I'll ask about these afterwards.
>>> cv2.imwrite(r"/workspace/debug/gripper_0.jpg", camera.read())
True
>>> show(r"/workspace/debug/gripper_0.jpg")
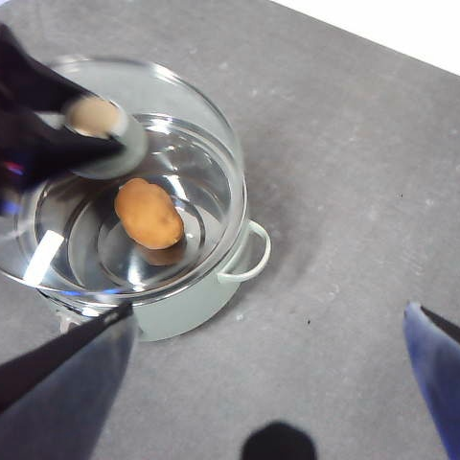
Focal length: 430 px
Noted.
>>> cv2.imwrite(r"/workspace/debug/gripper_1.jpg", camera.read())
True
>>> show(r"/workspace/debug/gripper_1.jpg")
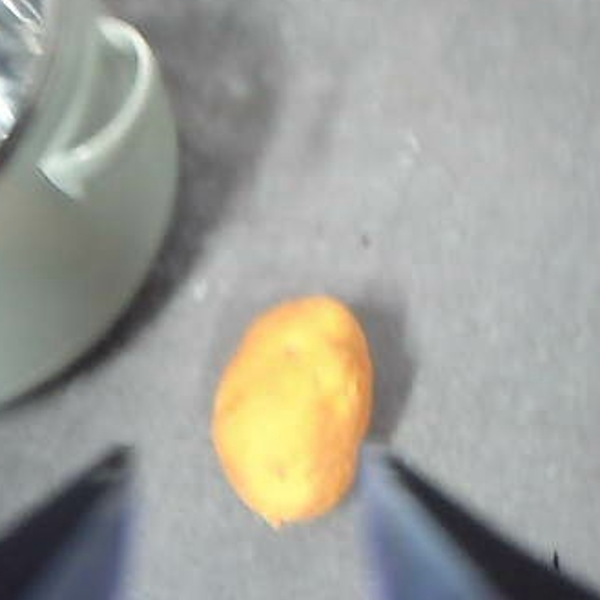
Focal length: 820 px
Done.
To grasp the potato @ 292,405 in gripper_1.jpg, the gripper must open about 6.6 cm.
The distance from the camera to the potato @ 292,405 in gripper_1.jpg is 32.0 cm.
